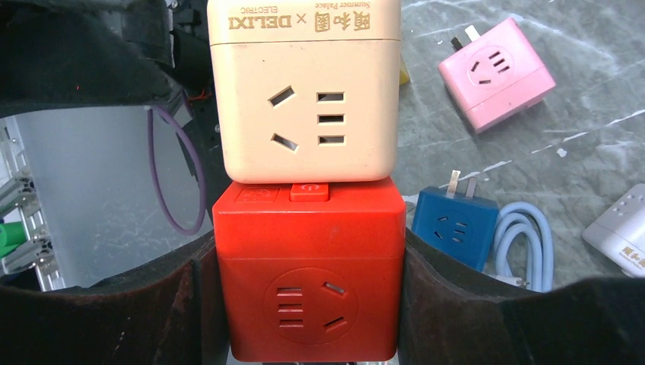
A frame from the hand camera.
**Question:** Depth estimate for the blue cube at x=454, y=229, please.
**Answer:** Close to 254 mm.

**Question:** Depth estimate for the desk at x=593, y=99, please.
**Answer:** Close to 261 mm.

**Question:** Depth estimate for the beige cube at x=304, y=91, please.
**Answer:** Close to 95 mm.

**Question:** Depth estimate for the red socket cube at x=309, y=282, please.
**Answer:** Close to 101 mm.

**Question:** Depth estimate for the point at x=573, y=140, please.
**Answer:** Close to 268 mm.

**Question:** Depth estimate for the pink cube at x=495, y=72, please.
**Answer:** Close to 237 mm.

